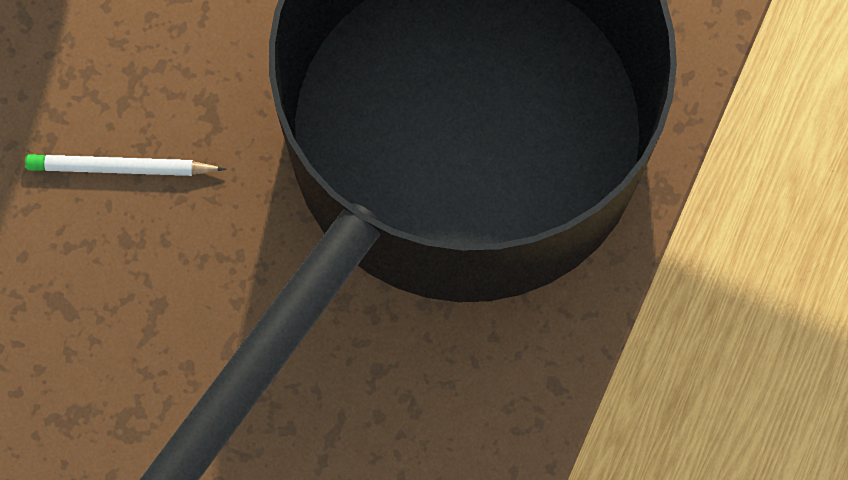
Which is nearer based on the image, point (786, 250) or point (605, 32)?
point (605, 32)

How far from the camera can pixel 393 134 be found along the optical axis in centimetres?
103.8

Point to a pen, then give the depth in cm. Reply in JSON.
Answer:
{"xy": [117, 165], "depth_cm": 102.8}

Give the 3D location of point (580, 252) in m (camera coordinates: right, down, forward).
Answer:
(0.081, 0.006, 0.986)

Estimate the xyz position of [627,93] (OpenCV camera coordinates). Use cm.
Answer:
(11.2, -8.0, 104.4)

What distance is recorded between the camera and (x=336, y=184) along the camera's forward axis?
103.0 cm

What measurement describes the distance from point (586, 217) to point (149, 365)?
0.836 ft

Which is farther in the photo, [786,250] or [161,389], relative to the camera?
[786,250]

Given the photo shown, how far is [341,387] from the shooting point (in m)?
1.004

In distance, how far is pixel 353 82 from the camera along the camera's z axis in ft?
3.431

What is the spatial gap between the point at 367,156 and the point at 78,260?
0.165 meters

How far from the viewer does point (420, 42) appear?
105.2cm

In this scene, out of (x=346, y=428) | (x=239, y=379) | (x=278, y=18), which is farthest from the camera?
(x=346, y=428)

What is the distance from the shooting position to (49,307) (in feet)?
3.330

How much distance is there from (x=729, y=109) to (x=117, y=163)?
0.925 meters

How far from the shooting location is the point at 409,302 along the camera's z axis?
40.01 inches

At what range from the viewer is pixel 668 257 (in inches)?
70.36

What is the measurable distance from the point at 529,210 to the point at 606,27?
11.1cm
